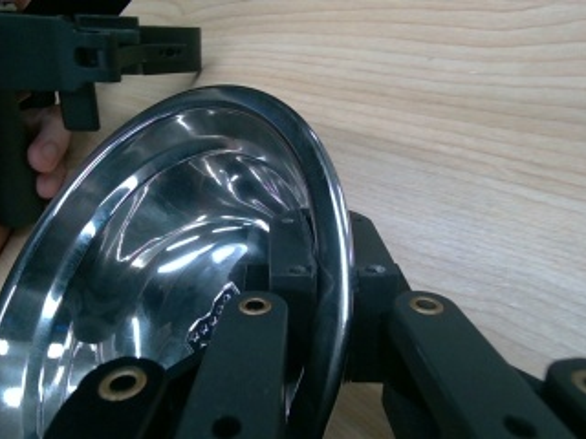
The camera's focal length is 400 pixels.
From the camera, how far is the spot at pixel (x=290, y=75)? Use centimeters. 19.5 centimeters.
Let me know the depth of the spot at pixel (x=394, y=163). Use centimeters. 14.6 centimeters.
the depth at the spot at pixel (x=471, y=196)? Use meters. 0.128 meters.
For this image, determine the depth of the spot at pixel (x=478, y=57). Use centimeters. 15.1 centimeters.
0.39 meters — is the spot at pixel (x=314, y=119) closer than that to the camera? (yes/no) Yes.
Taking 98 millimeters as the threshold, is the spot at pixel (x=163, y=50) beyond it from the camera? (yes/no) Yes.
